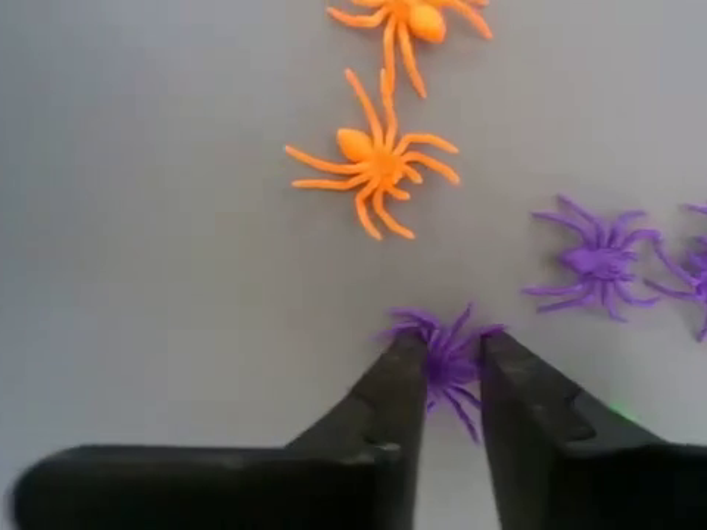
Distance from camera to the purple spider seen at (447,349): does it exceed 23 cm?
no
Between the spot at pixel (457,186) and the spot at pixel (161,467), which is further from where the shot was taken? Use a full sentence.
Of the spot at pixel (161,467) and the spot at pixel (457,186), the camera is farther from the spot at pixel (457,186).
Is distance camera to the spot at pixel (691,217) smaller than 5.5 cm?
no
For this image, determine the depth of the spot at pixel (237,208). A rough figure will do. Use a full sentence.
Along the camera's viewing axis, the spot at pixel (237,208) is 10 cm out.
Say the depth of the spot at pixel (230,84). A rough figure will do. Use a full sentence.
From the look of it, the spot at pixel (230,84) is 10 cm from the camera.
